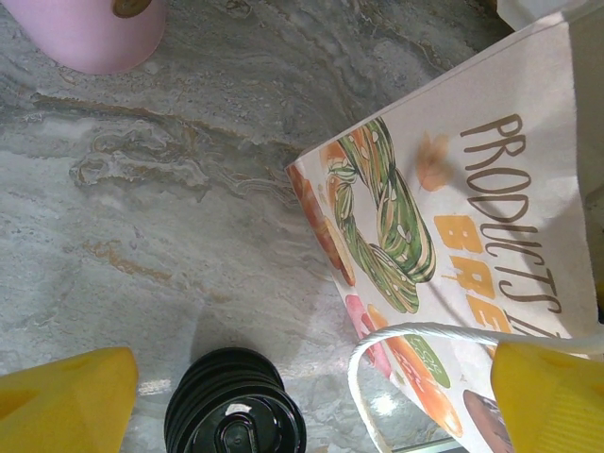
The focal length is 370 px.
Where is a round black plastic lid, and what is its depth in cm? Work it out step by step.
Location: (229, 406)
Endpoints: (171, 400), (291, 400)
Size in the image = 291 − 171 = 120 px
Real size ≈ 8.8 cm
Distance from the camera = focal length × real size ÷ size in the image = 370 × 8.8 ÷ 120 = 27.1 cm
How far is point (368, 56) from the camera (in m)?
0.361
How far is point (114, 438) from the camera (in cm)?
8.5
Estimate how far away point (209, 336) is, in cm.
31.9
